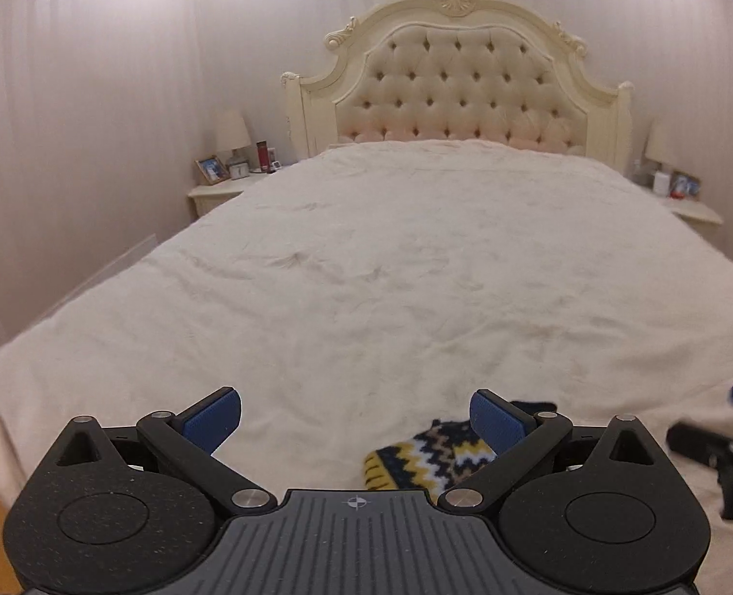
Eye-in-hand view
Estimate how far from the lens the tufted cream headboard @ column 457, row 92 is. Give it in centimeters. Around 133.4 cm
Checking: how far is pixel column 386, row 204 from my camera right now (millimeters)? Around 997 mm
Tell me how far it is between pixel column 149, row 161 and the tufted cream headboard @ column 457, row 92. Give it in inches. Around 55.4 in
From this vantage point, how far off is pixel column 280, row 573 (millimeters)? Around 41 mm
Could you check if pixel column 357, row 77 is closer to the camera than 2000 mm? Yep
